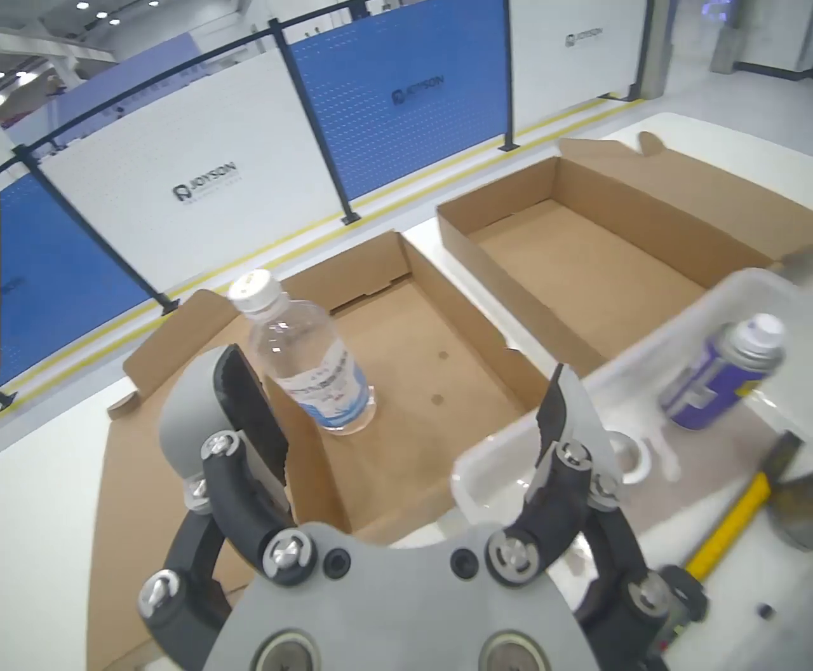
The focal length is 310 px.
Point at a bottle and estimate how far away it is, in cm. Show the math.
Pixel: (310, 375)
Edge pixels: (266, 374), (336, 331)
Size in the image = sqrt((336 - 266)**2 + (374 - 331)**2) = 82 px
True size ~ 6.2 cm
Distance from the camera = focal length * true size / size in the image = 310 * 6.2 / 82 = 23.4 cm
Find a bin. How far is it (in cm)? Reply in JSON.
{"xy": [665, 344], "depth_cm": 21.0}
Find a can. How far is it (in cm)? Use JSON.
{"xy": [717, 375], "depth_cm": 19.6}
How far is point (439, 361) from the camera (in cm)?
34.9
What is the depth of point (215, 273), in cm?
222.2
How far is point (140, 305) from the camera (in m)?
2.12
